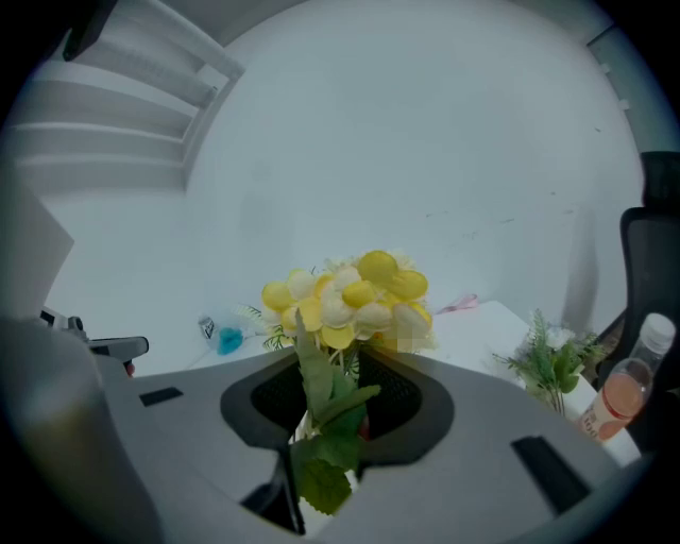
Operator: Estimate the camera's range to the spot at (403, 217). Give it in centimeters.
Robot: 44 cm
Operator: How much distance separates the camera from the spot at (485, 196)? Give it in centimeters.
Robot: 36 cm
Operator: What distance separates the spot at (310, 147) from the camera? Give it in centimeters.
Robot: 44 cm
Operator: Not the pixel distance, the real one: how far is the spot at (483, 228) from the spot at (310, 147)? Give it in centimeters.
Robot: 60 cm
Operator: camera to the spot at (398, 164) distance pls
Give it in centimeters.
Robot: 40 cm
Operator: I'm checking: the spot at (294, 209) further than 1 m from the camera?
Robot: no
